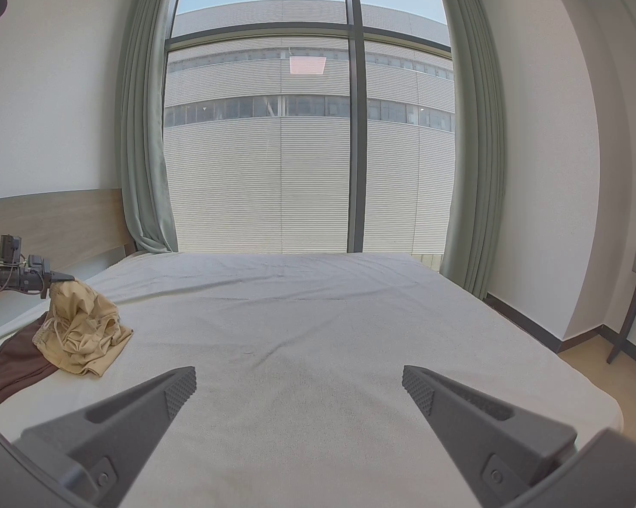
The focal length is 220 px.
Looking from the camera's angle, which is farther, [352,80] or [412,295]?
[352,80]

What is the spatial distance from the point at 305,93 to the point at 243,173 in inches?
28.11

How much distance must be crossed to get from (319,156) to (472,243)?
1288 mm

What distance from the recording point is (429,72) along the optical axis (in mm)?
1317

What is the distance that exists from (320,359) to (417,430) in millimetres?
265

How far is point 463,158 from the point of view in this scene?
1.347 meters

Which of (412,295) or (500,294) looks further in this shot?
(500,294)

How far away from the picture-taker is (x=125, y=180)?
44.55 inches

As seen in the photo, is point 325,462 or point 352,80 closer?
point 325,462

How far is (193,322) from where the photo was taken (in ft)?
2.003

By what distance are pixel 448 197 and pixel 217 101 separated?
5.933 feet

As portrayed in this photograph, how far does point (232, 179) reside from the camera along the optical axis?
1432mm

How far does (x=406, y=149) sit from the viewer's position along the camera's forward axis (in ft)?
4.718

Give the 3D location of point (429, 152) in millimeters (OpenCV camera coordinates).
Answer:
(813, -734, 1453)

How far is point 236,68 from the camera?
123.9 centimetres

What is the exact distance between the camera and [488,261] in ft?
5.051

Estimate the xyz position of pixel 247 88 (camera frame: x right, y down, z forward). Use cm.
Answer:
(-47.1, -116.0, 128.8)

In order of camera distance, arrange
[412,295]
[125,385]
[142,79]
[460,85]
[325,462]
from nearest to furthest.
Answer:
[325,462], [125,385], [412,295], [142,79], [460,85]

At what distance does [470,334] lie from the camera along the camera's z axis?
1.913ft

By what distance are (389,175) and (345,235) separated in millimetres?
525

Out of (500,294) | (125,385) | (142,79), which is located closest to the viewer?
(125,385)

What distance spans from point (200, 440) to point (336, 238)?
1464 mm

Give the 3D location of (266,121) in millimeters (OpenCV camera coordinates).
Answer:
(-341, -911, 1367)
